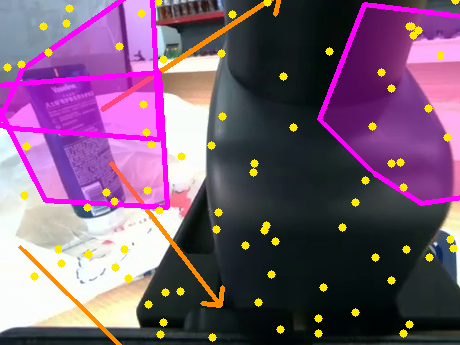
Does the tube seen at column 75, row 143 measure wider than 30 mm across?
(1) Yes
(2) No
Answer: (1)
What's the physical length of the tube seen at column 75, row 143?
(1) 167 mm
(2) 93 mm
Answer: (1)
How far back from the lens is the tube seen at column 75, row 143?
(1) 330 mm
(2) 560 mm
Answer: (1)
